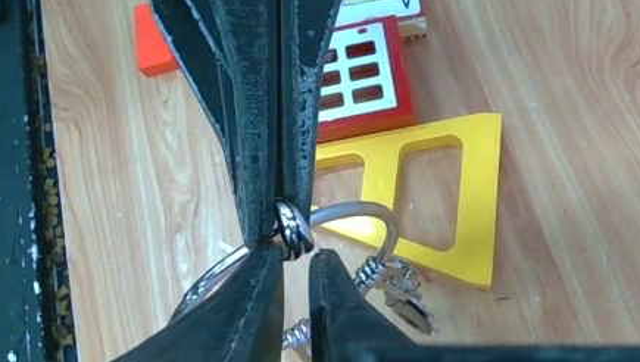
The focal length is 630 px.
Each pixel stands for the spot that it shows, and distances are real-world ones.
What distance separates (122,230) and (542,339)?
0.249m

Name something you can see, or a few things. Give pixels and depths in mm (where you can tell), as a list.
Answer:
- thin silver keyring (293,231)
- small clasp (396,284): 321 mm

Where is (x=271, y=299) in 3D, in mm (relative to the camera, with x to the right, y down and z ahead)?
(-9, 22, 116)

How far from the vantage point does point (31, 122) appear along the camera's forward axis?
431 mm

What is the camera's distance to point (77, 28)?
1.467 ft

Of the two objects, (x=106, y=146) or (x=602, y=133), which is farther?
(x=106, y=146)

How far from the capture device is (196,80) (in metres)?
0.163

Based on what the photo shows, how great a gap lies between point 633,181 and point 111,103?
0.322 m

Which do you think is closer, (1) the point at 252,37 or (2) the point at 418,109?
(1) the point at 252,37

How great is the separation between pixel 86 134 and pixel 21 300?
0.112m

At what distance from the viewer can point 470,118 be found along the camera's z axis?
349 mm

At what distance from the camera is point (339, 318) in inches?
3.81

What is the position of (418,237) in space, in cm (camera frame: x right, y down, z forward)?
(5.4, 3.1, 34.8)

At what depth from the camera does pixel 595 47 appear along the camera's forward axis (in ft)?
1.196

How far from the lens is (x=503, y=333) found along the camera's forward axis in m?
0.324

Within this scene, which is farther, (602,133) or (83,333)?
(83,333)

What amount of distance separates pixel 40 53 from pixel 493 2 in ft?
1.034

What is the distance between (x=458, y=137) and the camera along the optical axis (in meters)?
0.348
